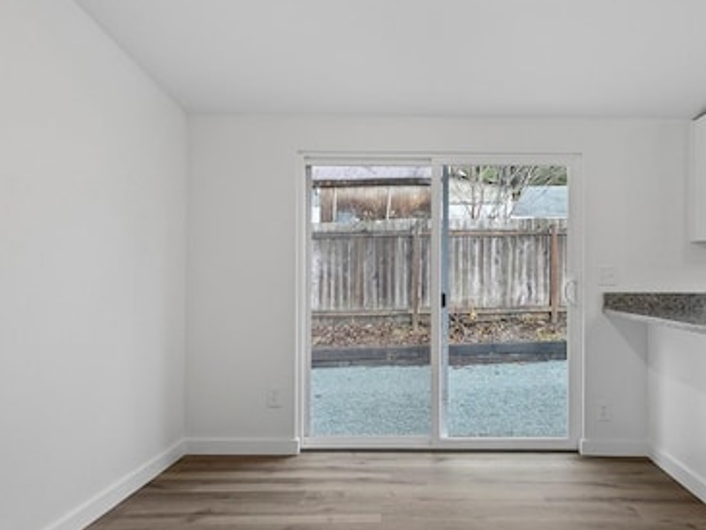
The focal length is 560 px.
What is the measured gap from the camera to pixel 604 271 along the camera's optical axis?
3.25m

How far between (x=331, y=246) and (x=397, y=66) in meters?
1.29

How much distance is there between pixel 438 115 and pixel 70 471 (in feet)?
8.52

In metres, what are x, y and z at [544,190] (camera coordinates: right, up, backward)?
(1.24, 0.48, -3.42)

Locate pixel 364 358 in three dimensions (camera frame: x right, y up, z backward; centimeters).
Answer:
(10, -61, -365)

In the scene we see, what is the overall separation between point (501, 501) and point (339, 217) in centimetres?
199

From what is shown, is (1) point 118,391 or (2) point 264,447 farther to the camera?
(2) point 264,447

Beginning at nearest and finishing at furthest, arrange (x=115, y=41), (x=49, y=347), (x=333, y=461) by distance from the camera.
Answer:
(x=49, y=347)
(x=115, y=41)
(x=333, y=461)

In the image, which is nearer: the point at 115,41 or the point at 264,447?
the point at 115,41

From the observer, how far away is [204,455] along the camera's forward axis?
3525mm

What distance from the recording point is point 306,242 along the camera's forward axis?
365 centimetres

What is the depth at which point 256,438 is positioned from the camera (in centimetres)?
352

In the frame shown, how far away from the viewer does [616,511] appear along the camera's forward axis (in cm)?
237

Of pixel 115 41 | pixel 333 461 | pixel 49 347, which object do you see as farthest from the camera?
pixel 333 461

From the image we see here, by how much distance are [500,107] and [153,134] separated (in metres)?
1.92

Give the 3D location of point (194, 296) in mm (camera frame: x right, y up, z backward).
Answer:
(-934, -198, -3602)

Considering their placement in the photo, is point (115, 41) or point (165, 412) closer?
point (115, 41)

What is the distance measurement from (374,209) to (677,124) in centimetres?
199

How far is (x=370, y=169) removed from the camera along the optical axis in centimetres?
361

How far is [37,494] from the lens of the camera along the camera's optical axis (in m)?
2.26

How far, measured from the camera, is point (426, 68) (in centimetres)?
279

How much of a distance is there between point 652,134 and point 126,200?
2992mm

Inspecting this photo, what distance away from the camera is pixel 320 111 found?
3.47 metres
